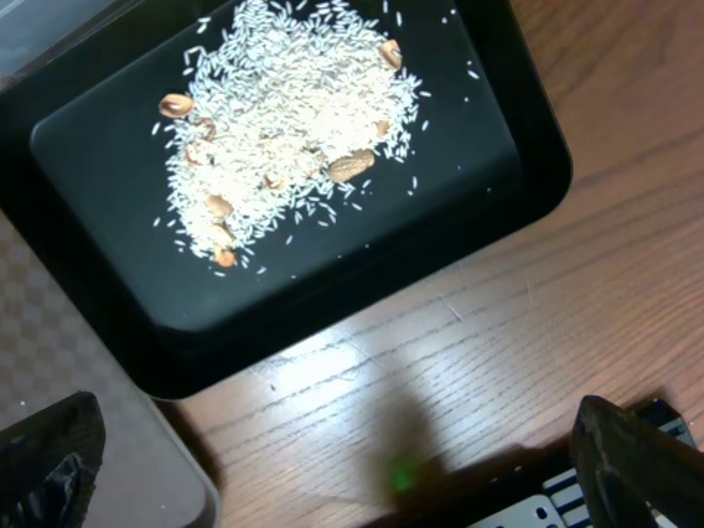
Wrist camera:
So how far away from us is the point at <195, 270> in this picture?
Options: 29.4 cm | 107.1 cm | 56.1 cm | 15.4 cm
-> 29.4 cm
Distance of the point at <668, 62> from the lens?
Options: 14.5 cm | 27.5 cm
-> 27.5 cm
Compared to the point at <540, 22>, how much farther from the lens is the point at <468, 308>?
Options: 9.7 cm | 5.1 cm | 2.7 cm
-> 5.1 cm
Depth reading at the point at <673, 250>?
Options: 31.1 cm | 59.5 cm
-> 31.1 cm
